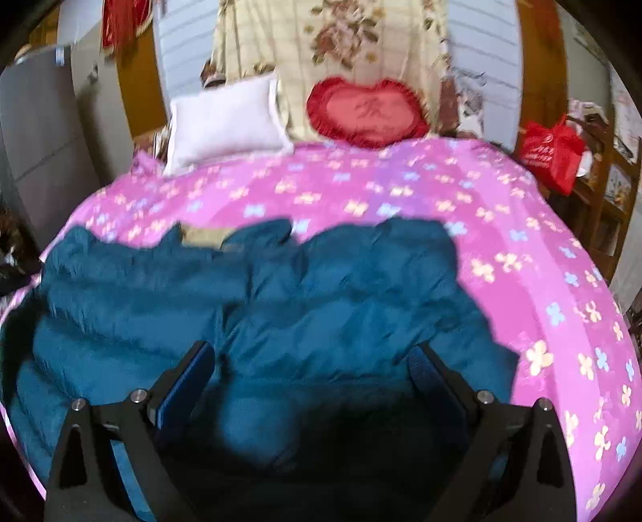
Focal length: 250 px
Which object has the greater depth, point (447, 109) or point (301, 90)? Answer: Point (301, 90).
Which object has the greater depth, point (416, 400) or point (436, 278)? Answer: Point (436, 278).
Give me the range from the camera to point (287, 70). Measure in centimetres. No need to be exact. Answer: 70 cm.
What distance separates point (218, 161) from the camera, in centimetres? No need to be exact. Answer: 67 cm.
